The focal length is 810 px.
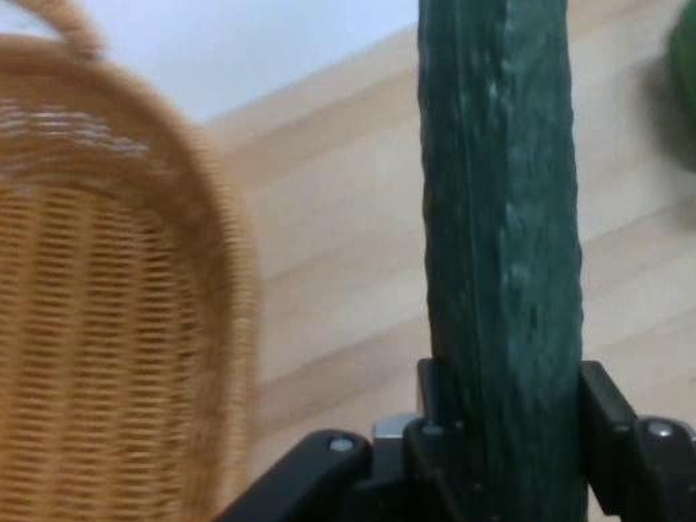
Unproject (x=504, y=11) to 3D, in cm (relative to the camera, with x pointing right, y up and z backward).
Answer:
(2.9, 4.7, -15.3)

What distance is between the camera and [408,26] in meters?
0.42

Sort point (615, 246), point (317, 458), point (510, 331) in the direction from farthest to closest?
point (615, 246), point (510, 331), point (317, 458)

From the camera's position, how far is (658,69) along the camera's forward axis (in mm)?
394

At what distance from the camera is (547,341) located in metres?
0.15

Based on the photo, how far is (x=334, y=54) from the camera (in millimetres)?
423

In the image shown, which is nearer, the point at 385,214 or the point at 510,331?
the point at 510,331

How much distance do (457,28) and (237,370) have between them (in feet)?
0.66

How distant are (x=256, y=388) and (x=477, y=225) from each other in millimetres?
256

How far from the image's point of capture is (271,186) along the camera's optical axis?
0.41 metres

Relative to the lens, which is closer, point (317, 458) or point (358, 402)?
point (317, 458)

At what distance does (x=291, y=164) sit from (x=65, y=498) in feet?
0.63

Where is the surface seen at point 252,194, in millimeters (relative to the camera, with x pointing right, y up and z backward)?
(-48, 34, -413)

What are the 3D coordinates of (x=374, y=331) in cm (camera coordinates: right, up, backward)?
(1.3, -3.4, -38.9)

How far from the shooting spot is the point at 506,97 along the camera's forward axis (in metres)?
0.15

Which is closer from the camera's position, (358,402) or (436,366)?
(436,366)

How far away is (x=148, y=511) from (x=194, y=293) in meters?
0.10

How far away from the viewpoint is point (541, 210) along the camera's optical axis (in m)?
0.15

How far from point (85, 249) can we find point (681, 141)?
297 millimetres

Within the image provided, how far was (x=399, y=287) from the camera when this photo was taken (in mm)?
392

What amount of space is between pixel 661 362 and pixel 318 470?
0.28 meters

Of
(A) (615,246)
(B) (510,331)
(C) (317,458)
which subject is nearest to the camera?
(C) (317,458)

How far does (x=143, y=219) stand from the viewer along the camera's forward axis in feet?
1.37
